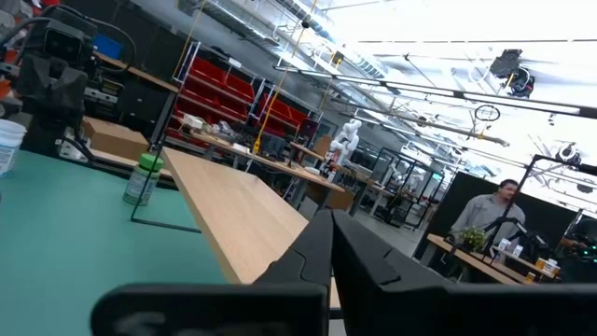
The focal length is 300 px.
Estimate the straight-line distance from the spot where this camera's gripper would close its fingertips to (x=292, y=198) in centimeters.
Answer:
357.8

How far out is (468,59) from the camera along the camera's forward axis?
3.082m

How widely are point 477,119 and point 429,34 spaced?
1.490 meters

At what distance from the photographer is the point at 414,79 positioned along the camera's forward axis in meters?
4.012

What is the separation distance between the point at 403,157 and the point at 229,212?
4.336m

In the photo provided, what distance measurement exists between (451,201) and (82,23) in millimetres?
3455

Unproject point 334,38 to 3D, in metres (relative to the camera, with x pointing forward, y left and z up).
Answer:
(3.839, -0.442, 1.673)

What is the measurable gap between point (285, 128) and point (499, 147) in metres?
2.813

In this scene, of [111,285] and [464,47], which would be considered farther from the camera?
[464,47]

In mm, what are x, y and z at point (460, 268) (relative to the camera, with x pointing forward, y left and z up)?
(2235, -1202, -741)

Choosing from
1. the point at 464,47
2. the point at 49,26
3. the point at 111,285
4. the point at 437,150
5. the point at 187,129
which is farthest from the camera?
the point at 437,150

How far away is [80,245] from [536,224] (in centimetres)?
305.3

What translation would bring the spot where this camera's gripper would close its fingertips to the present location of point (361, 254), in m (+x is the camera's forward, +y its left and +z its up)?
(-0.039, -0.004, -0.001)

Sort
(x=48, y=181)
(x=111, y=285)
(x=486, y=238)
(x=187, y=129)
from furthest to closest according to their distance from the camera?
(x=187, y=129), (x=486, y=238), (x=48, y=181), (x=111, y=285)

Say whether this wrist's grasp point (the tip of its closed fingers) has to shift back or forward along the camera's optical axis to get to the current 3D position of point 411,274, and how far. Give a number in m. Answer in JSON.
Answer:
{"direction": "back", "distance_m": 0.050}

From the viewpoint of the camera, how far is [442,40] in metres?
3.073

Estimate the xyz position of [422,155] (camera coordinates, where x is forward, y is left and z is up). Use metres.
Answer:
(4.302, -1.752, 0.201)

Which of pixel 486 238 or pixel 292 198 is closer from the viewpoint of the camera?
pixel 486 238

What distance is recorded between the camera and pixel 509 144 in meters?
3.739

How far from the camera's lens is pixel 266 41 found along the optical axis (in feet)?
15.075

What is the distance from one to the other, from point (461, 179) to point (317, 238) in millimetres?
3611

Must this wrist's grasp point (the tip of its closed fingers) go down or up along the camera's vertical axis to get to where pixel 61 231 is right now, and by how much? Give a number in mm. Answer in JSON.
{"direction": "down", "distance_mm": 66}

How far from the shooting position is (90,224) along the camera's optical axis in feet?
1.491

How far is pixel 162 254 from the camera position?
1.544 ft

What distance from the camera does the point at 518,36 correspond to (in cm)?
251.8

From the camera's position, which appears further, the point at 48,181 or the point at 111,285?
the point at 48,181

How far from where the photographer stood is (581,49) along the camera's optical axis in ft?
7.567
